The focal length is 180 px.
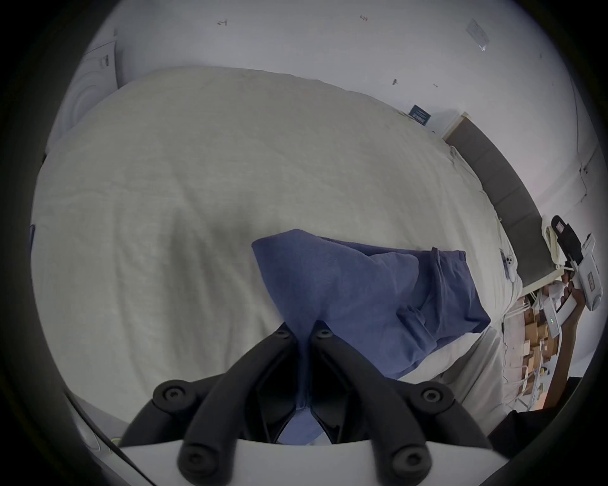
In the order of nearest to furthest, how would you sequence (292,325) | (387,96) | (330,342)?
(330,342)
(292,325)
(387,96)

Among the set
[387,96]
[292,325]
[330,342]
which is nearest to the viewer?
[330,342]

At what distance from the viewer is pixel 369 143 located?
0.406 m

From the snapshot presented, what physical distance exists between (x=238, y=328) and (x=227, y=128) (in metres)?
0.332

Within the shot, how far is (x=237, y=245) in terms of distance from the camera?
194 mm

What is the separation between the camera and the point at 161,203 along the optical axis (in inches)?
7.12

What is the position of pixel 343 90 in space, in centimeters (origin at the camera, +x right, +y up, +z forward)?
(19.9, 78.2, 68.2)

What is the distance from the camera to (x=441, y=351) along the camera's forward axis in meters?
0.225

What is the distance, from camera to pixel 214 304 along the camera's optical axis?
16.1cm

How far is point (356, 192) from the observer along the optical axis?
0.964 ft

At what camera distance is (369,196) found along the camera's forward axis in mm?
301

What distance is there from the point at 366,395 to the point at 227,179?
0.264 metres

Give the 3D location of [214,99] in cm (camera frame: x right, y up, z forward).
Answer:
(-22.3, 35.7, 31.4)

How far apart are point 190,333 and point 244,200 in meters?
0.169

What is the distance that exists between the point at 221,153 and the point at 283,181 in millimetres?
113

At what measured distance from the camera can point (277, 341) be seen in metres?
0.084

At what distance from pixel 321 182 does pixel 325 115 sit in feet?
0.951

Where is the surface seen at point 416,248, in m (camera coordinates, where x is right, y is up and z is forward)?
(0.207, -0.009, 0.290)

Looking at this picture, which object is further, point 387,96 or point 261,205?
point 387,96

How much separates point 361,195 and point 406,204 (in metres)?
0.122

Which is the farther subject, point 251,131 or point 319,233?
point 251,131

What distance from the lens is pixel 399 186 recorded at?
35.6cm

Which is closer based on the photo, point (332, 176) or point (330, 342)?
point (330, 342)
